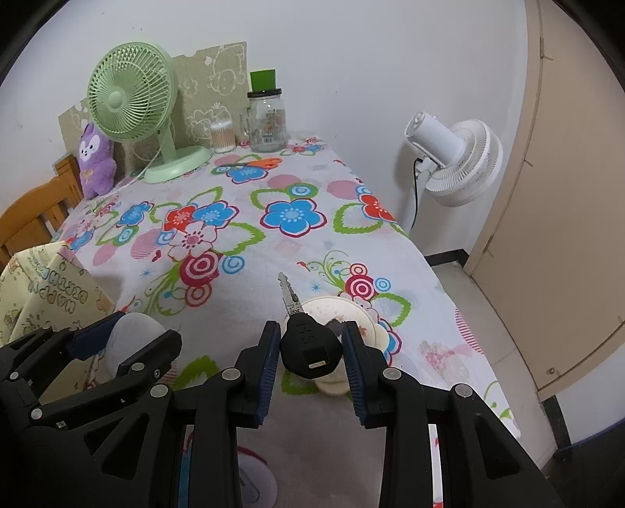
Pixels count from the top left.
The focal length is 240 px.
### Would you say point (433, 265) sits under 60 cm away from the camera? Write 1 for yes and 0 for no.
0

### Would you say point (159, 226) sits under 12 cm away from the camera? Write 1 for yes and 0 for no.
0

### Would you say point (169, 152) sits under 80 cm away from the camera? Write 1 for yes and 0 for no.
1

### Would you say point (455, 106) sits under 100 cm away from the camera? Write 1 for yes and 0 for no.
1

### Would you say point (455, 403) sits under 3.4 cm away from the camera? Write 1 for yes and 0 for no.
0

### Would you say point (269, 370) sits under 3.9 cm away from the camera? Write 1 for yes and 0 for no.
0

